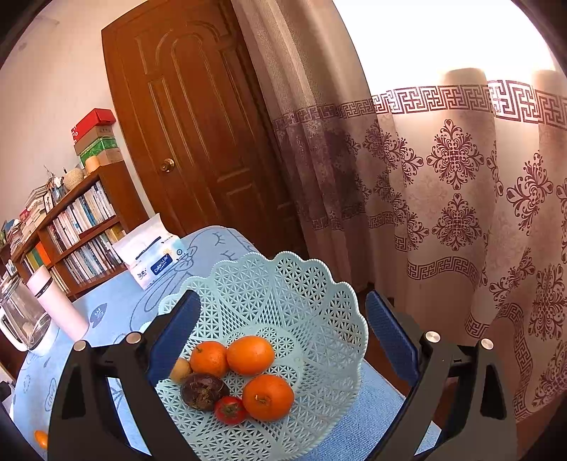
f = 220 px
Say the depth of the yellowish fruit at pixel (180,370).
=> Roughly 15.4 cm
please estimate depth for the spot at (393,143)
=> Roughly 44.3 cm
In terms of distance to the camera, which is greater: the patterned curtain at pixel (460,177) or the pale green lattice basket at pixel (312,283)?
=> The patterned curtain
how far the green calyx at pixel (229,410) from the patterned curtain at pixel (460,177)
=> Roughly 51.8 cm
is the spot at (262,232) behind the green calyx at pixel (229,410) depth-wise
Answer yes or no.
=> Yes
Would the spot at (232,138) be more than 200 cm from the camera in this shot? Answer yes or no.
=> No
